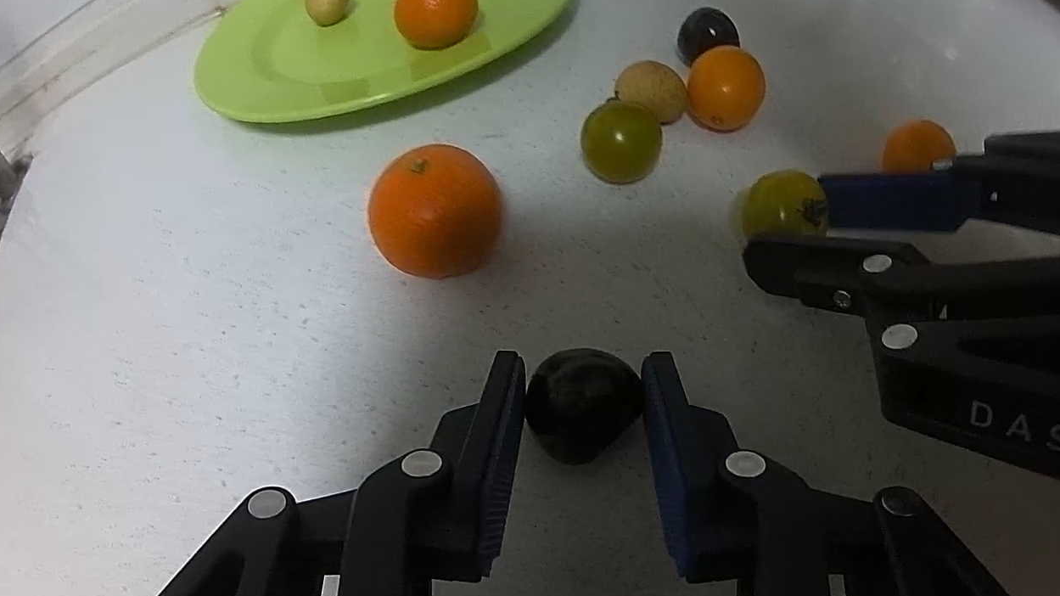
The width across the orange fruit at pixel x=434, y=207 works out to 3.9 centimeters.
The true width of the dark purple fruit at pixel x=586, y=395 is 2.6 centimeters.
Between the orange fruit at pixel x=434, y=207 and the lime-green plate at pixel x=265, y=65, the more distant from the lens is the lime-green plate.
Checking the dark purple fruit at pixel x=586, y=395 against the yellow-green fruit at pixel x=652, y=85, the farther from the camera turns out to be the yellow-green fruit.
